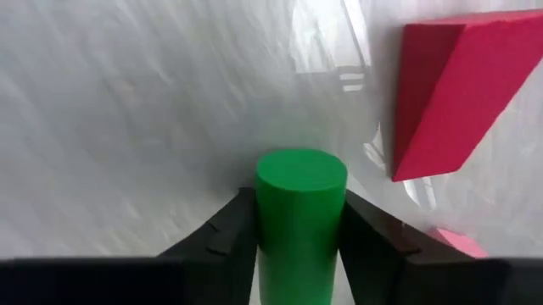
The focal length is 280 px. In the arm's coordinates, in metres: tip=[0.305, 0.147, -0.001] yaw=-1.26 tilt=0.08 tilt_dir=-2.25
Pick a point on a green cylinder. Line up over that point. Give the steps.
Green cylinder: pixel (301, 221)
Where the gripper would land: (297, 199)
Gap right in the picture ≈ -0.002 m
Gap up in the picture ≈ 0.010 m (measured in the arm's xy plane; from this camera angle, the point appears below the landing spot)
Picture right, in the arm's axes = (cos(yaw), sin(yaw)) = (cos(-1.26), sin(-1.26)) = (0.306, -0.952)
Picture up, in the arm's axes = (-sin(yaw), cos(yaw)) = (0.952, 0.306)
Move = gap right * picture right + gap up * picture up = -0.002 * (0.306, -0.952) + 0.010 * (0.952, 0.306) = (0.009, 0.005) m
New position = tip + move = (0.305, 0.147) + (0.009, 0.005) = (0.314, 0.152) m
Length of the move = sqrt(0.009^2 + 0.005^2) = 0.010 m
Lined up already (within 0.02 m)? 0.010 < 0.02, so yes
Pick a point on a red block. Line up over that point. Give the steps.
Red block: pixel (450, 94)
Where the gripper would land: (297, 199)
Gap right in the picture ≈ 0.042 m
Gap up in the picture ≈ 0.044 m
Picture right, in the arm's axes = (cos(yaw), sin(yaw)) = (cos(-1.26), sin(-1.26)) = (0.306, -0.952)
Picture up, in the arm's axes = (-sin(yaw), cos(yaw)) = (0.952, 0.306)
Move = gap right * picture right + gap up * picture up = 0.042 * (0.306, -0.952) + 0.044 * (0.952, 0.306) = (0.055, -0.027) m
New position = tip + move = (0.305, 0.147) + (0.055, -0.027) = (0.360, 0.120) m
Length of the move = sqrt(0.055^2 + (-0.027)^2) = 0.061 m
Lined up already (within 0.02 m)? 0.061 >= 0.02, so no
